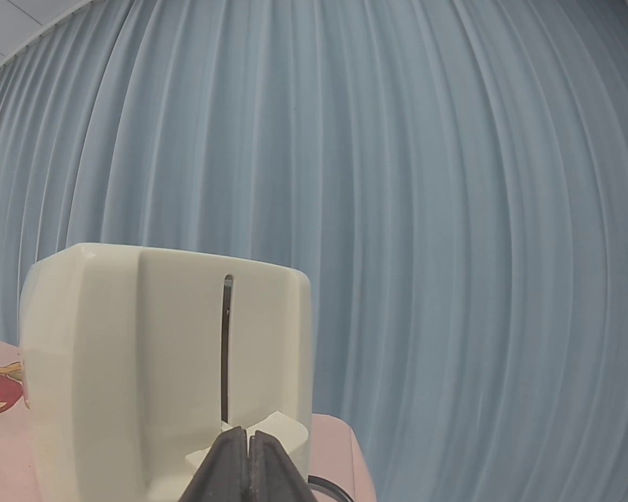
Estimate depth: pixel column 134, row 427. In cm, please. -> I'd say 6.1 cm.
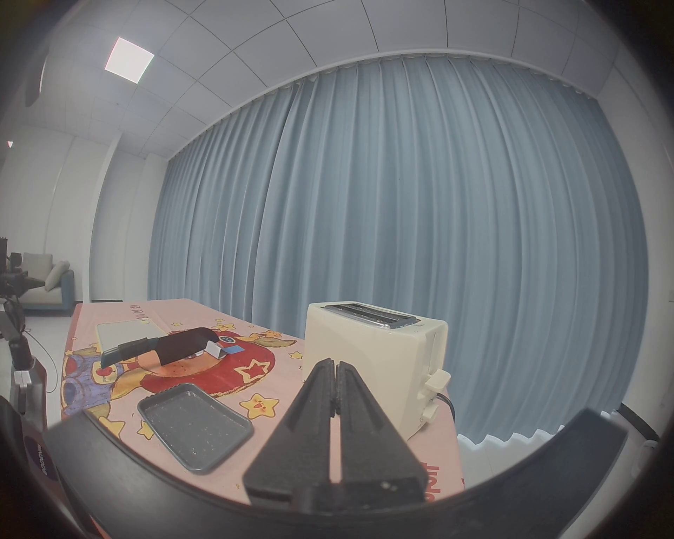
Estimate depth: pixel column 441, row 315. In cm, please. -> I'd say 80.7 cm.
